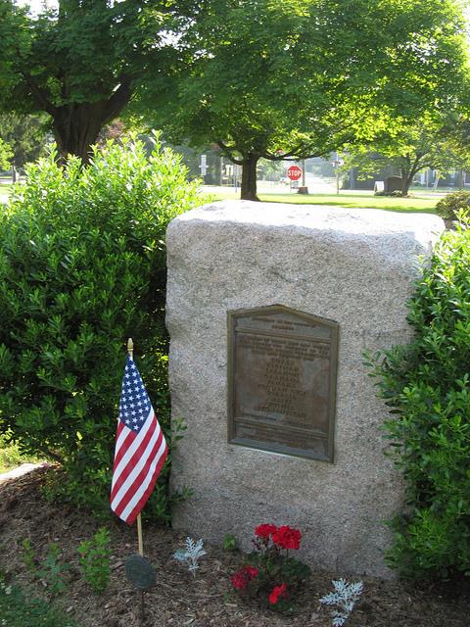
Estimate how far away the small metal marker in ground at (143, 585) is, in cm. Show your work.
Opposite edges: (126, 559), (144, 626)
Actual size ≈ 37.9 cm
Size in pixels = √((144 - 126)² + (626 - 559)²) = 69 px
Focal length ≈ 650 px
Distance from the camera = focal length × actual size / size in pixels = 650 × 37.9 / 69 = 357.0 cm
